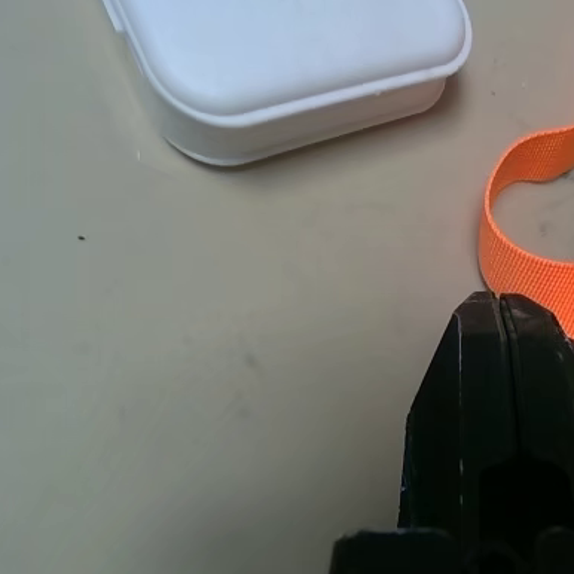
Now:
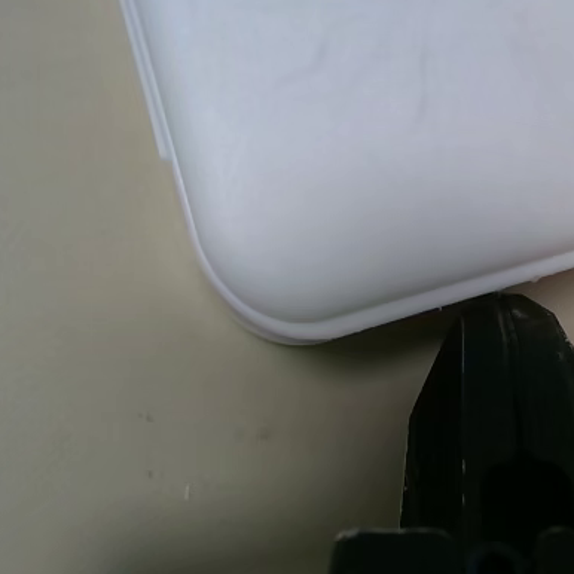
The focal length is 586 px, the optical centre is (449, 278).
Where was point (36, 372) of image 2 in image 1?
[23, 81]
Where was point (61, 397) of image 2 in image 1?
[45, 96]
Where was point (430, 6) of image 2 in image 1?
out of view
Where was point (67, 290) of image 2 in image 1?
[33, 29]
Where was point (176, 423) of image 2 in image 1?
[129, 111]
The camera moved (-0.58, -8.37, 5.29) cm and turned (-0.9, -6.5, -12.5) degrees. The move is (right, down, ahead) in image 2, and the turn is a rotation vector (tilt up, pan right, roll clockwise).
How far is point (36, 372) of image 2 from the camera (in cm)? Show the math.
Same point in image 1: (23, 81)
Lens distortion: too large to triangulate
Depth ≈ 9.3 cm
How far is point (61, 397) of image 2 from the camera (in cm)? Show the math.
Same point in image 1: (45, 96)
Lens distortion: too large to triangulate
Depth ≈ 9.4 cm
